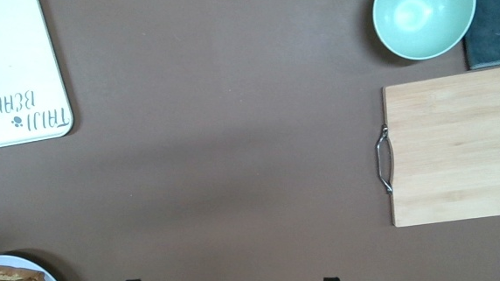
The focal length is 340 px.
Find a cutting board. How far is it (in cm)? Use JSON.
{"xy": [461, 137], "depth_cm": 52.8}
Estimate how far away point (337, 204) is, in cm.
58.1
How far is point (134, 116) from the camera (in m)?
0.574
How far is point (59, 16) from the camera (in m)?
0.545
